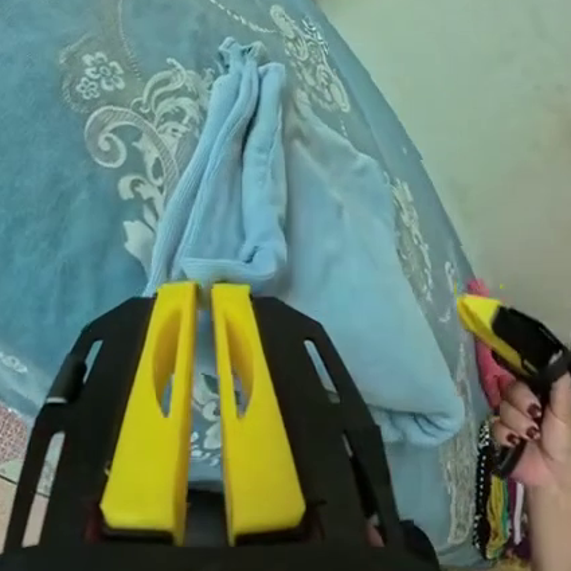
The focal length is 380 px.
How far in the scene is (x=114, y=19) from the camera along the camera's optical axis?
0.335 meters

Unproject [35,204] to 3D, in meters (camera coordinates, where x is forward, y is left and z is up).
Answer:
(0.223, 0.174, 0.060)

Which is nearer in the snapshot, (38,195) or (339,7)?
(38,195)

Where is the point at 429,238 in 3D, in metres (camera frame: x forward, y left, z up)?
(1.179, -0.464, 0.149)

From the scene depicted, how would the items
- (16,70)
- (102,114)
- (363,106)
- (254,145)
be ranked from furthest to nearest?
(363,106), (254,145), (102,114), (16,70)

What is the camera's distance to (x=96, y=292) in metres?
0.250

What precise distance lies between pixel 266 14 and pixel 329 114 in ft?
0.855

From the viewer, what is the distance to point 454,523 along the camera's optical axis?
2.897ft

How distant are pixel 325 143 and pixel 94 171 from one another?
45.8cm

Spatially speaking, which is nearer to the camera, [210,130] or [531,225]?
[210,130]

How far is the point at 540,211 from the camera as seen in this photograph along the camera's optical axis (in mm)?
1504

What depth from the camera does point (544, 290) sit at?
1854 mm

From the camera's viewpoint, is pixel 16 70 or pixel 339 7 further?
pixel 339 7

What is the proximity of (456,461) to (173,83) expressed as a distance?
1097mm

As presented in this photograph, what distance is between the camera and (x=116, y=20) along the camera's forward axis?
0.336 meters

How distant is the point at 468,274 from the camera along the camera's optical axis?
1668 mm

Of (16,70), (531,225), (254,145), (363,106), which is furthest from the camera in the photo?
(531,225)

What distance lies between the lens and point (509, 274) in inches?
71.82

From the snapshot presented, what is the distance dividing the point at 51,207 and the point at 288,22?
31.80 inches

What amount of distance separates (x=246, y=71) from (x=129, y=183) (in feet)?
0.765

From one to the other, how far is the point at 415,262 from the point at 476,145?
733 millimetres

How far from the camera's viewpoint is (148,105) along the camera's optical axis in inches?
13.53

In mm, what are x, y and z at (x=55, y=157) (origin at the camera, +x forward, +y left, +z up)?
(244, 172, 101)
